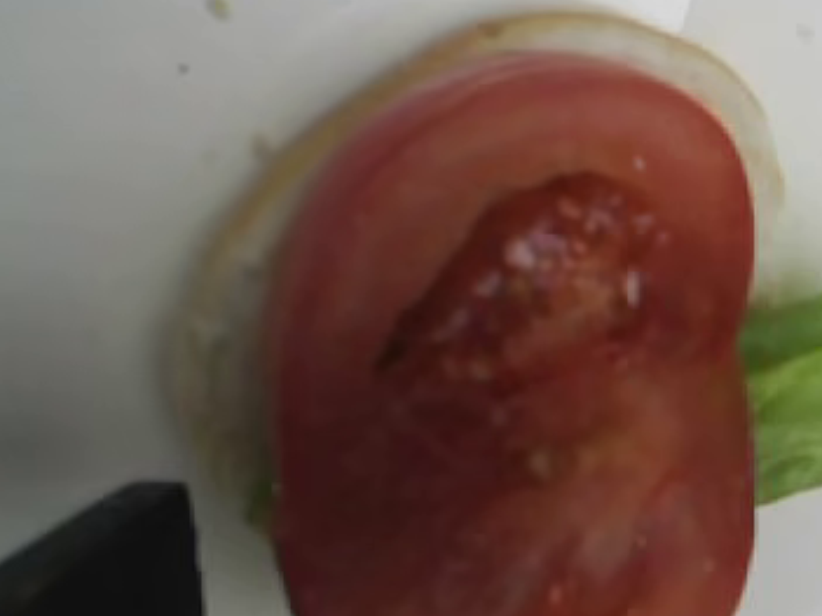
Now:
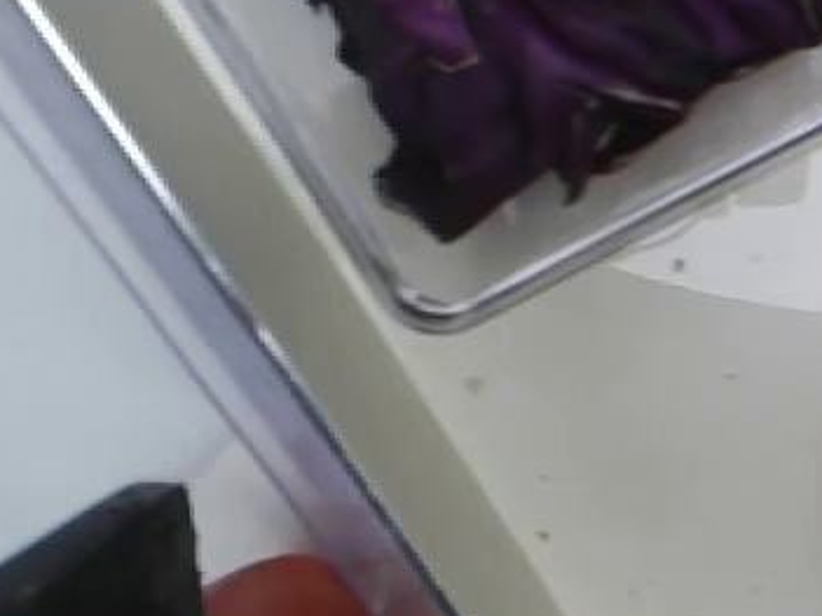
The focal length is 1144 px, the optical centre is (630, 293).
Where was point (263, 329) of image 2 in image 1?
out of view
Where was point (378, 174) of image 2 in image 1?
out of view
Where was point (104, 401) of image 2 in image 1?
out of view
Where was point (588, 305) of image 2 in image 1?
out of view
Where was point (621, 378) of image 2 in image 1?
out of view
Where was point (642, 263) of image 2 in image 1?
out of view
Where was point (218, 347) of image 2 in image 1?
out of view
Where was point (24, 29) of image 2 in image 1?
out of view
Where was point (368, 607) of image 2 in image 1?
out of view
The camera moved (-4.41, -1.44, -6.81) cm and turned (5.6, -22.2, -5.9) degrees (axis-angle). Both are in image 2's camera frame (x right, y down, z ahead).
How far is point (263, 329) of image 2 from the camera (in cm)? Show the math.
In image 1: out of view, so can't triangulate
Depth ≈ 20.7 cm
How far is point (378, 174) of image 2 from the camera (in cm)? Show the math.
In image 1: out of view, so can't triangulate
Depth ≈ 19.5 cm
